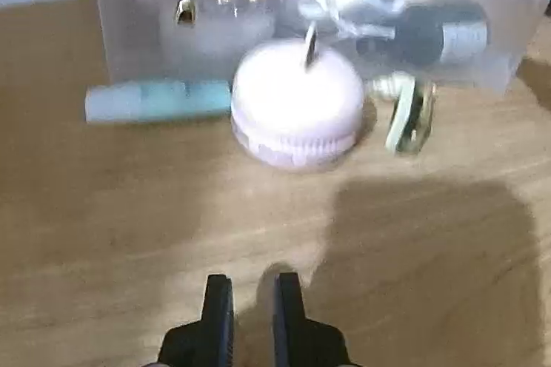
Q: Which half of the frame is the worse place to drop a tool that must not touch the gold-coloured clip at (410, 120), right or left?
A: right
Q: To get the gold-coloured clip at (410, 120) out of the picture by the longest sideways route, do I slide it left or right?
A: left
